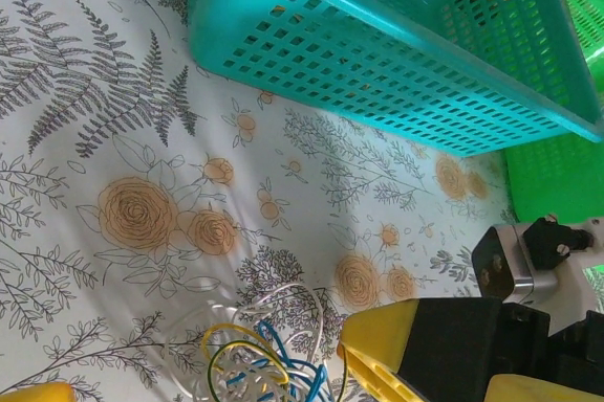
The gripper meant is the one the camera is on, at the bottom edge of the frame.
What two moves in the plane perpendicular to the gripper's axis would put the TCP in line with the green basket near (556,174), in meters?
right 0.259 meters and down 0.027 meters
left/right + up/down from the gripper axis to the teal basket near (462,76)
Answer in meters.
right 0.113 meters and up 0.060 meters
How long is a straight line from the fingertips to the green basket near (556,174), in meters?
0.395 meters
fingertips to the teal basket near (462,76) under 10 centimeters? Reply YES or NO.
NO
